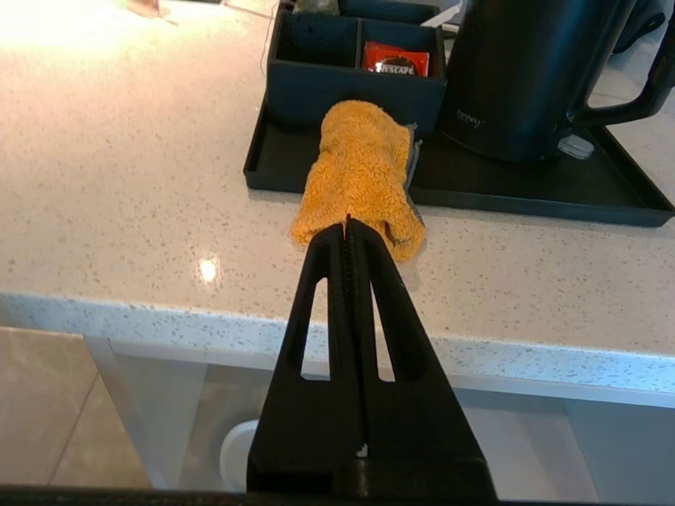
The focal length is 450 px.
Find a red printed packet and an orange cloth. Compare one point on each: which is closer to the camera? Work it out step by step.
Red printed packet: at (386, 58), depth ≈ 44.8 cm
Orange cloth: at (358, 173), depth ≈ 30.8 cm
Depths: 30.8 < 44.8
Answer: orange cloth
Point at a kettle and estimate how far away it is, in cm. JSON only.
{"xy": [533, 46], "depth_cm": 36.5}
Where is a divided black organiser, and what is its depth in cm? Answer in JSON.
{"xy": [598, 188], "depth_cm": 40.6}
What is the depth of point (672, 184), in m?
0.427
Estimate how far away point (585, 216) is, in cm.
37.0
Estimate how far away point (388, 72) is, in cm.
44.0
